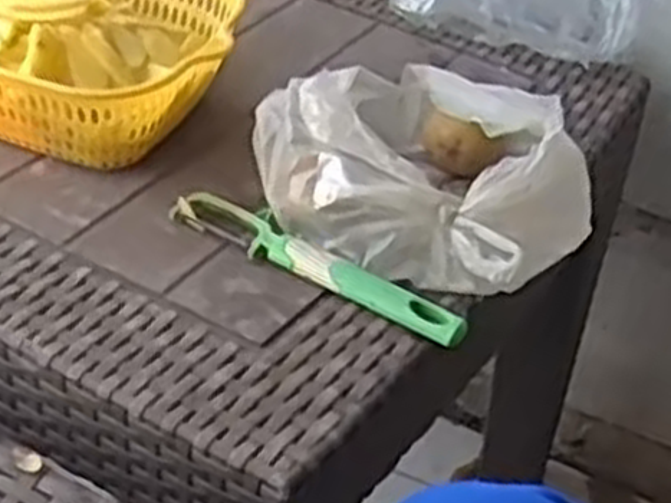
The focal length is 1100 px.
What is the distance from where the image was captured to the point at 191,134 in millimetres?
676

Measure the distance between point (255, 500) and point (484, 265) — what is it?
0.17 metres

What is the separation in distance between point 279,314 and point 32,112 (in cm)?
17.9

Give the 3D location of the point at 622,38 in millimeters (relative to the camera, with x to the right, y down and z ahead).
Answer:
(203, -150, 782)

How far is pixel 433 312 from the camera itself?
1.815 feet

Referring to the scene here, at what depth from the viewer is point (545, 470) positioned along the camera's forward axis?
1059 mm

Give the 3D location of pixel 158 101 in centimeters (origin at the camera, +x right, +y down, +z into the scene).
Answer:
(-9.8, -8.3, 61.3)

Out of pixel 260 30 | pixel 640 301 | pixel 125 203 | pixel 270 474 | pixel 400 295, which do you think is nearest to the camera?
pixel 270 474

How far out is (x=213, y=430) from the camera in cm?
49.8

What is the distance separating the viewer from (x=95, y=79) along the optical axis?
2.035 ft

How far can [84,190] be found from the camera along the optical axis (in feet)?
2.07

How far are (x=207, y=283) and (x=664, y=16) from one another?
1.427 feet

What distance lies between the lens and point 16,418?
0.57 metres

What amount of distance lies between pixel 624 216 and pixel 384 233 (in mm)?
413

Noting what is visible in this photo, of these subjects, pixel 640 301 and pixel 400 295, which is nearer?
pixel 400 295

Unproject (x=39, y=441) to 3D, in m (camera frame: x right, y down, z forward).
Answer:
(-0.153, 0.098, 0.569)

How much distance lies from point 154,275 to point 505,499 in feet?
0.79

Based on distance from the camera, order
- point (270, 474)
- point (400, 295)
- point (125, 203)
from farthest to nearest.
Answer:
point (125, 203) > point (400, 295) > point (270, 474)

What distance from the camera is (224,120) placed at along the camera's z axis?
2.272 feet

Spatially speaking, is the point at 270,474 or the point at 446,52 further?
the point at 446,52

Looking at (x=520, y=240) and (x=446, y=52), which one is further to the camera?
(x=446, y=52)

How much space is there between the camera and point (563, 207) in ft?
1.95

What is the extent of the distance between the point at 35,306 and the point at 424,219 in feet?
0.67
